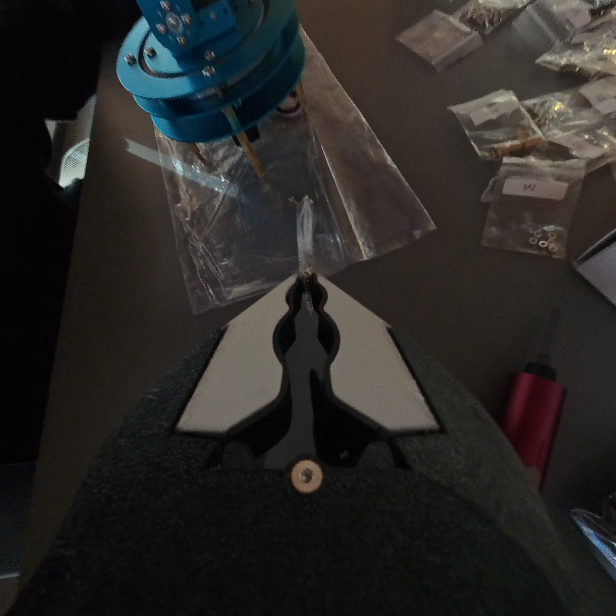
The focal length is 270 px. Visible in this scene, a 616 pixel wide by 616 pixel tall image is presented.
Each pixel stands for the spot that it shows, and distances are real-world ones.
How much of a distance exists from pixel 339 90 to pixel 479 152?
130 mm

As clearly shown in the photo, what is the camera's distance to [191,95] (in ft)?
0.49

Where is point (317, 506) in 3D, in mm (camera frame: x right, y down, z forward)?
(2, 35, 48)

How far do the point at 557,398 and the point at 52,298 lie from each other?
1.443 ft

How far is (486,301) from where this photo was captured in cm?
14.9

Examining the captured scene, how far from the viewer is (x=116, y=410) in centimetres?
18.4

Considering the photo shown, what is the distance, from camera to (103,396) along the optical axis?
190 mm

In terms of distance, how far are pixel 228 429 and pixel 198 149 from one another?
25.2 centimetres

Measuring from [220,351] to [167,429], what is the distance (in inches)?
1.05

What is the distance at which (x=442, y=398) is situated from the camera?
0.232 feet

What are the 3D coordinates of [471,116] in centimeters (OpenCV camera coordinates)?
(11.3, -13.1, 18.2)

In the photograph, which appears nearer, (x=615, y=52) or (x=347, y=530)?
(x=347, y=530)

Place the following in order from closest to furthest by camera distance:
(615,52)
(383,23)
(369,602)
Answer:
(369,602) < (615,52) < (383,23)

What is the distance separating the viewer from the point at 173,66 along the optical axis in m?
0.16

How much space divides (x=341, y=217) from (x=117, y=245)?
0.635 ft

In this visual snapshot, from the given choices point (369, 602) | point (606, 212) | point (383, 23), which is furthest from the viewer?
point (383, 23)

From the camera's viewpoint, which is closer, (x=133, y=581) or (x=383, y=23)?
(x=133, y=581)

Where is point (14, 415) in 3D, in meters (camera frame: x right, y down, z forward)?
(-0.296, 0.108, 0.278)

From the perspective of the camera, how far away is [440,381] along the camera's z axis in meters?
0.07

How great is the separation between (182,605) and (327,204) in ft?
0.65

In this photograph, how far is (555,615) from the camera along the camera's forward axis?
0.04 m

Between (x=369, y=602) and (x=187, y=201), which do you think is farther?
(x=187, y=201)

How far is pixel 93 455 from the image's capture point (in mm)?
177
